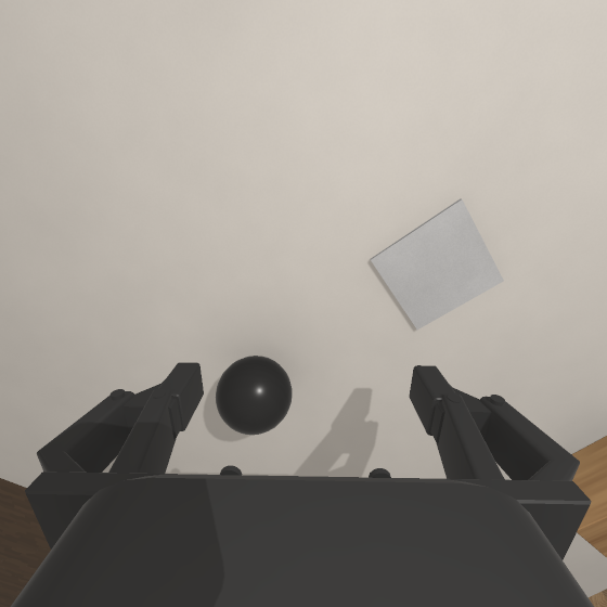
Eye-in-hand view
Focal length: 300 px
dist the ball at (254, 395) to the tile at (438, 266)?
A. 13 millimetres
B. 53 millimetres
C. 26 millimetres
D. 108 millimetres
D.
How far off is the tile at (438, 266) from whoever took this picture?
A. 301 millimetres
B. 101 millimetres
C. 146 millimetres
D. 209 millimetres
C.
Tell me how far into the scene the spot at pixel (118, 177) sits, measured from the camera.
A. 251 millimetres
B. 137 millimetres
B.
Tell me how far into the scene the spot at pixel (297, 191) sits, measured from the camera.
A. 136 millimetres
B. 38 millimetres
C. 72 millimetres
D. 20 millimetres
A.
